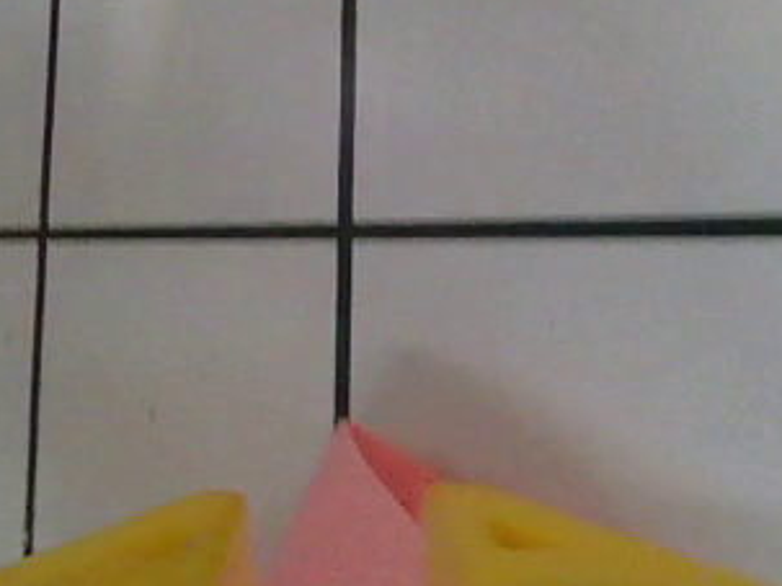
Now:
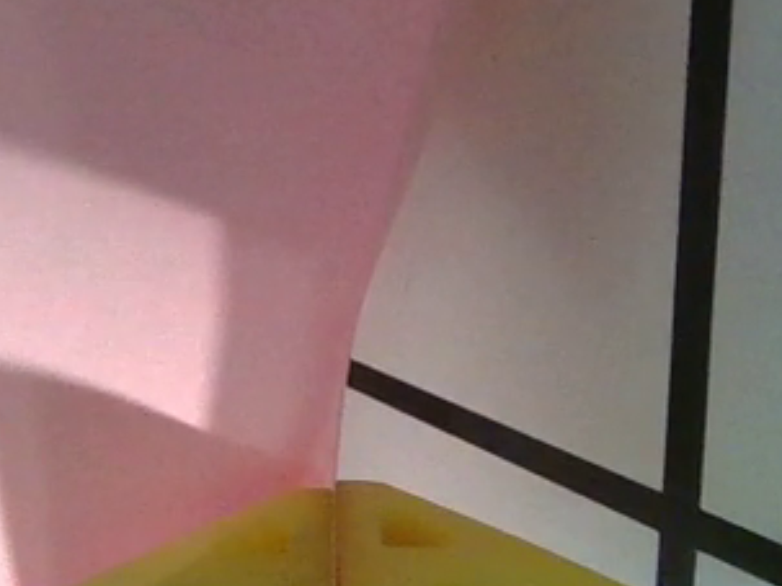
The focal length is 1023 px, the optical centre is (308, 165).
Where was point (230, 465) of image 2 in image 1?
out of view
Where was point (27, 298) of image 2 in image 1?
out of view
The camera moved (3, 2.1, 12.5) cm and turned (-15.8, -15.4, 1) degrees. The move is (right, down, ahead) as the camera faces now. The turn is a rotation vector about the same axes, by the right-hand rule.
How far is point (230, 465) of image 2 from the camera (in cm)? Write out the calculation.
Same point in image 1: out of view, so can't triangulate
Depth by eye ≈ 11.9 cm
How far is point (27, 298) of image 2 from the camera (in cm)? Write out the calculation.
Same point in image 1: out of view, so can't triangulate
Depth by eye ≈ 12.0 cm
